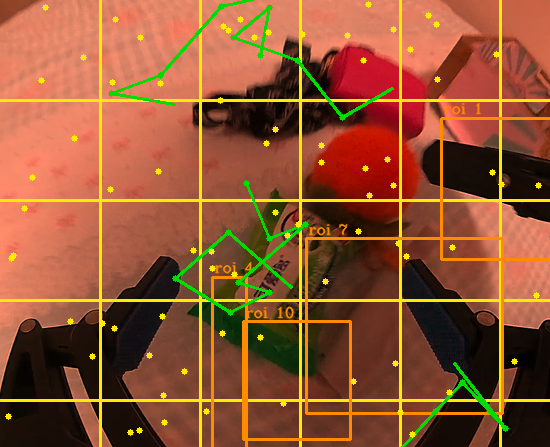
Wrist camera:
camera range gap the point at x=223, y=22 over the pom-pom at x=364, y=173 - 12 centimetres
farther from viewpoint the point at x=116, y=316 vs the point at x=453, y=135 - the point at x=453, y=135
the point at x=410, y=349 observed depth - 17 centimetres
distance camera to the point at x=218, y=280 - 17 centimetres
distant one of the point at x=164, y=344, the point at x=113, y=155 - the point at x=113, y=155
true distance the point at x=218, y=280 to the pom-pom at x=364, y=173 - 11 centimetres
